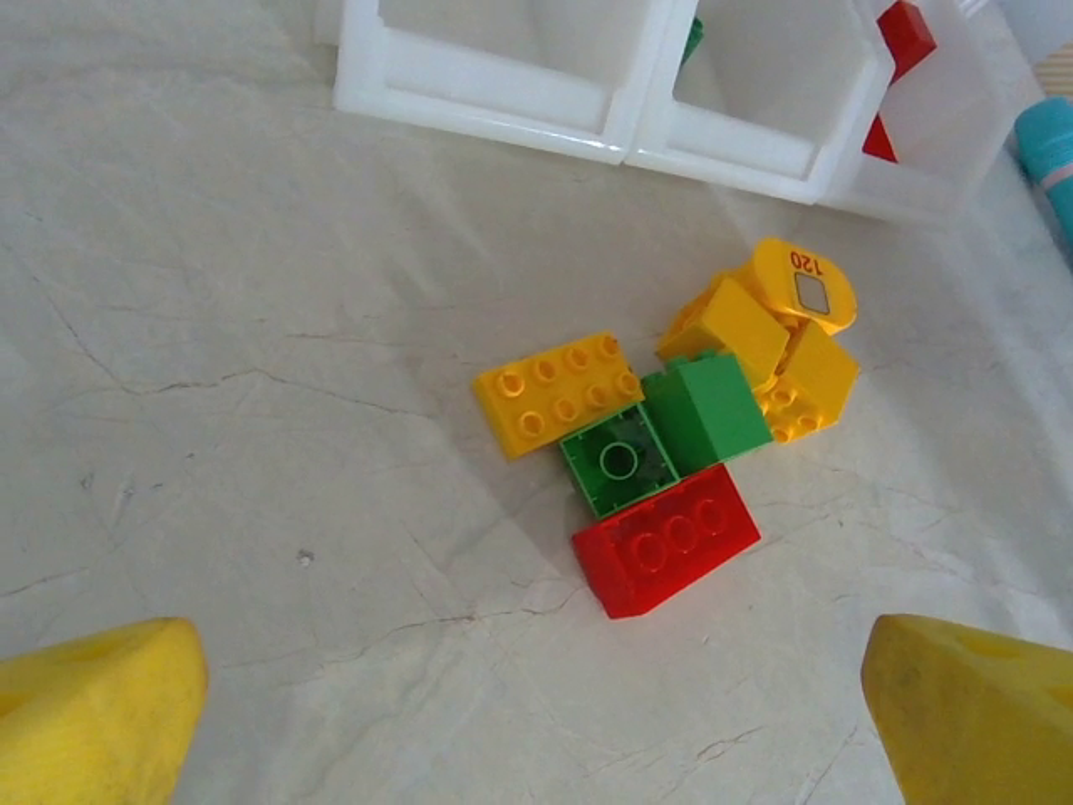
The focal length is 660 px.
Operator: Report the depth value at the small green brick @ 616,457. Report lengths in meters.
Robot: The small green brick @ 616,457 sits about 0.235 meters away.
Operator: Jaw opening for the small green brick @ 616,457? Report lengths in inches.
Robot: Best guess: 1.3 inches.
